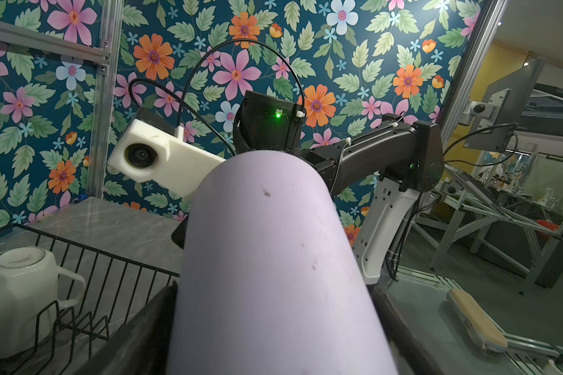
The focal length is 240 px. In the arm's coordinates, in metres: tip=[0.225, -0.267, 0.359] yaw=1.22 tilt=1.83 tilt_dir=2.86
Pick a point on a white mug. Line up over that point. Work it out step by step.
White mug: at (18, 278)
Going straight down, the gripper lands at: (274, 302)
Offset right in the picture ≈ -0.285 m
Offset up in the picture ≈ 0.188 m
Picture right, in the arm's axes = (cos(yaw), sin(yaw)) = (cos(1.22), sin(1.22)) = (0.344, 0.939)
Picture up, in the arm's axes = (-sin(yaw), cos(yaw)) = (-0.939, 0.344)
Move = offset right * picture right + offset up * picture up = -0.285 * (0.344, 0.939) + 0.188 * (-0.939, 0.344) = (-0.275, -0.203) m
Goal = tip + move = (0.225, -0.267) + (-0.275, -0.203) = (-0.050, -0.470) m
Length of the move = sqrt((-0.275)^2 + (-0.203)^2) = 0.342 m
Already lined up (within 0.02 m)? 0.342 >= 0.02, so no
